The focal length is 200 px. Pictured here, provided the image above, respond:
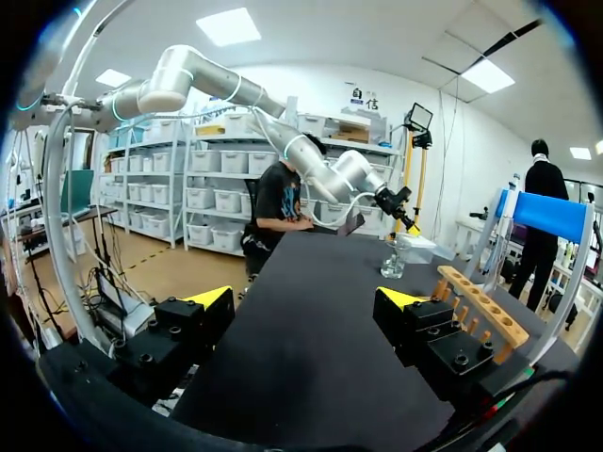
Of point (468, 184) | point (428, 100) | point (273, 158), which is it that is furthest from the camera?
point (468, 184)

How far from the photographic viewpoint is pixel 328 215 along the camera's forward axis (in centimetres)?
188.5

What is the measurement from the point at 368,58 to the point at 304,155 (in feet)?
7.60

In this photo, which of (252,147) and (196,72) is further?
(252,147)

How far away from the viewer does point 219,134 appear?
1857 mm

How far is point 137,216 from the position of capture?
2155 millimetres

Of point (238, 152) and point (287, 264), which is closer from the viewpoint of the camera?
point (287, 264)

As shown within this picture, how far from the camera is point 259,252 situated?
1.38m

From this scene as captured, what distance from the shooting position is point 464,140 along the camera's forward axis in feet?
6.81

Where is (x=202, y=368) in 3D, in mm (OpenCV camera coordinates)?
(-117, 169, 155)

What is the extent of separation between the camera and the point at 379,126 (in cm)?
217.8

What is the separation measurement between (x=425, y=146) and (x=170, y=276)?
2.90 m

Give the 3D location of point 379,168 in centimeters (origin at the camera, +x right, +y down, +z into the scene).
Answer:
(71.0, -49.9, 177.6)

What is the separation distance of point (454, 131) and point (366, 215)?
2.01 meters

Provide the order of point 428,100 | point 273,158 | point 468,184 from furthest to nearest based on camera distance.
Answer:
point 468,184
point 428,100
point 273,158

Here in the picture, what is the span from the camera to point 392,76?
2018 mm

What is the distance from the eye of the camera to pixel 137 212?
2.19 m

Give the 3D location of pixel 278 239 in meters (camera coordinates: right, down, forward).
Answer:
(-0.184, 0.134, 1.350)

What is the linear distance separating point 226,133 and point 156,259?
63.25 inches

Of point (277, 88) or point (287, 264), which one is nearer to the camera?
point (287, 264)

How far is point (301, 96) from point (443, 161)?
2093mm

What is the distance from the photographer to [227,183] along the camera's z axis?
7.872 ft

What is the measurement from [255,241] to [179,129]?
1.81 metres
